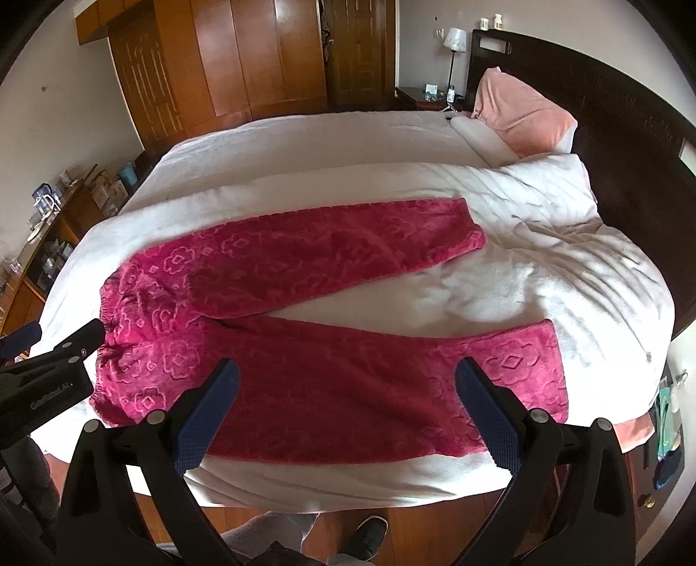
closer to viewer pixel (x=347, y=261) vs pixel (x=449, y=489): pixel (x=449, y=489)
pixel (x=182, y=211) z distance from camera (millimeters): 555
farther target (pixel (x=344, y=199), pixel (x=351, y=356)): pixel (x=344, y=199)
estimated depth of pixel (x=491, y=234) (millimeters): 539
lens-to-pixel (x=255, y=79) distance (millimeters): 1964
